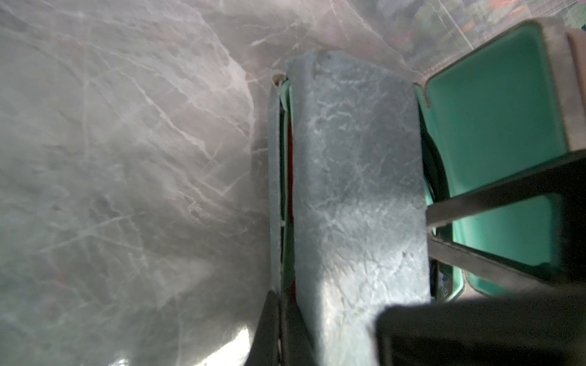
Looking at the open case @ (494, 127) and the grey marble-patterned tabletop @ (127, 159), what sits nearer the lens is the grey marble-patterned tabletop.
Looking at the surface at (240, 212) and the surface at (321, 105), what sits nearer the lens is the surface at (321, 105).
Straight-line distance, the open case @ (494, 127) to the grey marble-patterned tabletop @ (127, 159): 0.203 m.
